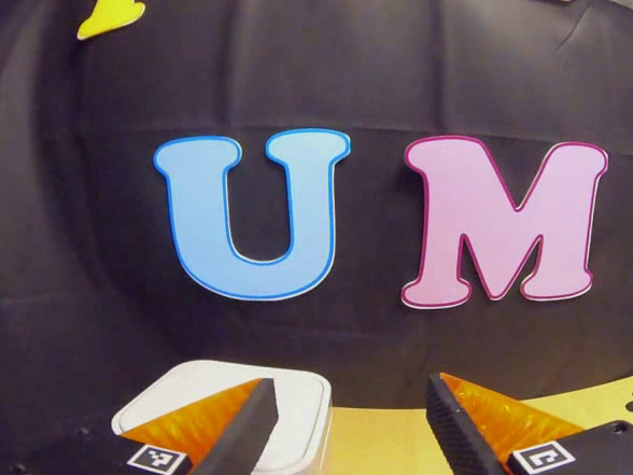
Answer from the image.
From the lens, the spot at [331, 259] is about 0.556 m away.
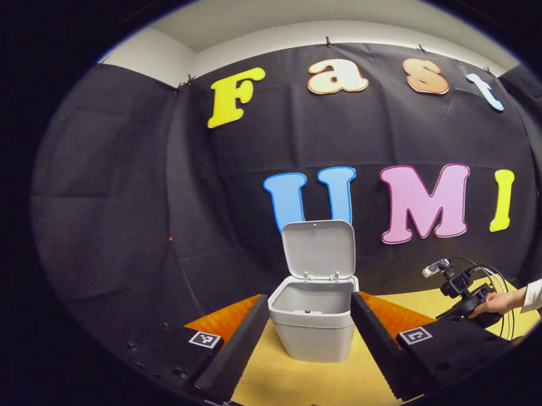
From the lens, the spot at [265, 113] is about 0.678 m away.
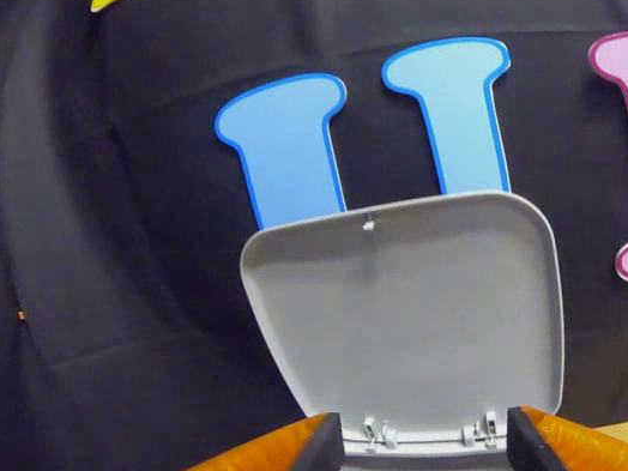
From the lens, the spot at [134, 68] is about 0.496 m away.
